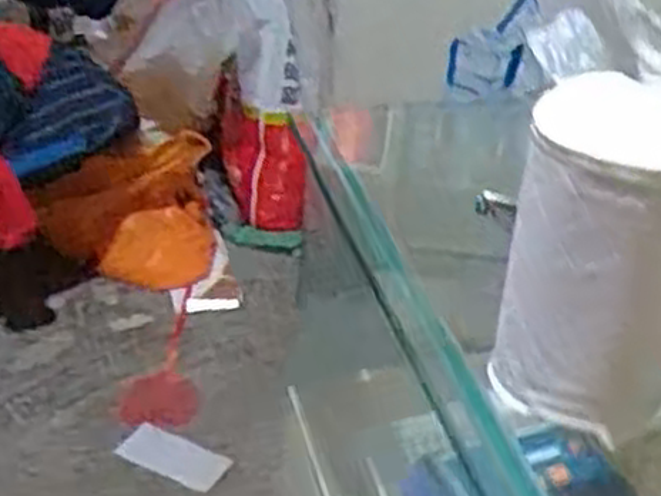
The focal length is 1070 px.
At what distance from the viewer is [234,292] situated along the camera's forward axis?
1.962 m

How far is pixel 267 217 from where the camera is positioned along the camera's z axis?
2.201m

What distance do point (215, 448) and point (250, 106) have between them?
739 mm

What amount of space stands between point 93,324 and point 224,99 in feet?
1.606

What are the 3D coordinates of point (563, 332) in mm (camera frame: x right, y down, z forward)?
(99, 36, 461)

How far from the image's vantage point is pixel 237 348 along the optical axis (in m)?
1.848

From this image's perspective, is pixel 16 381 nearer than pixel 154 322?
Yes

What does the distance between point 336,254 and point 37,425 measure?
663 mm

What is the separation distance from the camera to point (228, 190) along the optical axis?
2254 millimetres

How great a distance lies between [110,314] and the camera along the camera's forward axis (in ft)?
6.270

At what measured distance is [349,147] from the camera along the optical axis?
7.478ft

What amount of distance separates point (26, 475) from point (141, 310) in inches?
16.76

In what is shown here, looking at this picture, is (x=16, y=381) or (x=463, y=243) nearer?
(x=16, y=381)

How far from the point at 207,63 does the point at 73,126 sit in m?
0.349

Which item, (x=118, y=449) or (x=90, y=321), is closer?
(x=118, y=449)

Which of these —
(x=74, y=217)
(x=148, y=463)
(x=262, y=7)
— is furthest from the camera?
(x=262, y=7)

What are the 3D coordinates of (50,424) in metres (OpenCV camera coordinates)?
(-0.436, 0.274, 1.658)

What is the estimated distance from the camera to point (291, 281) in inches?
80.71

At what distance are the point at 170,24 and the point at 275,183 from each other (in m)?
0.418

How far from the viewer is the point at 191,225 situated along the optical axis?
2.114m

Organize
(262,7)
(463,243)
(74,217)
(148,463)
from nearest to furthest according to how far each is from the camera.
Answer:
(148,463) → (74,217) → (262,7) → (463,243)

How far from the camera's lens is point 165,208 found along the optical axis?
205.8cm

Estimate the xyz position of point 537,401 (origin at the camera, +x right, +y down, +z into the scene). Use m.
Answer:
(0.091, 0.067, 0.475)
